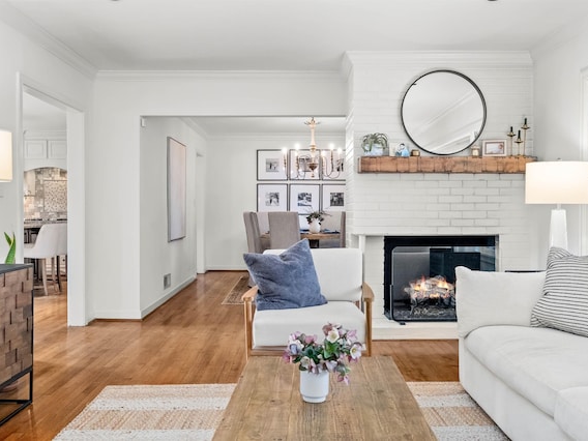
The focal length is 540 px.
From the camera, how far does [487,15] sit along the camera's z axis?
3.74m

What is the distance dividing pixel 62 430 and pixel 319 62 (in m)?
3.62

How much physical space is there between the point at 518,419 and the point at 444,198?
2.55m

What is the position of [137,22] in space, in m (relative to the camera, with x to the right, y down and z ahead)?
(-1.14, -1.44, 3.89)

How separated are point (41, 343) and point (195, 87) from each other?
2.72 meters

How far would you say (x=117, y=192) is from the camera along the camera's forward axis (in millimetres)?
5299

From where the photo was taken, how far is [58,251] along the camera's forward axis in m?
7.00

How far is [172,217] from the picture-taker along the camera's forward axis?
6.73 meters

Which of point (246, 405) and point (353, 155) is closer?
point (246, 405)

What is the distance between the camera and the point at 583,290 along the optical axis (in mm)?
2704

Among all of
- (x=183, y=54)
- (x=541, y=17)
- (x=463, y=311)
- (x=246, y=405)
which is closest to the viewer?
(x=246, y=405)

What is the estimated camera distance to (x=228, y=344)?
4.41 meters

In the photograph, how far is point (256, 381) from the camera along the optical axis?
2218 mm

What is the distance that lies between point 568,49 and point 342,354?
10.8 feet

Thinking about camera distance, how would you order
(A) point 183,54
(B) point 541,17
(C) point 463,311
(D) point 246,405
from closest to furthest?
(D) point 246,405 → (C) point 463,311 → (B) point 541,17 → (A) point 183,54

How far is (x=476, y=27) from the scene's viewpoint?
13.1 feet

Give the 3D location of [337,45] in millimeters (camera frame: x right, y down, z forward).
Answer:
(362, -1441, 4400)

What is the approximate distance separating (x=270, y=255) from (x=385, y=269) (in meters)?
1.52

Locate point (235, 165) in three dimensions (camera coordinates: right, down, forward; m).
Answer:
(-1.02, -0.96, 9.33)

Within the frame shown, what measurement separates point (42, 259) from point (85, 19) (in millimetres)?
4128

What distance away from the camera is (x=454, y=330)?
462 cm

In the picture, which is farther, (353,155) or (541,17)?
(353,155)

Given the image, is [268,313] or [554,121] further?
[554,121]
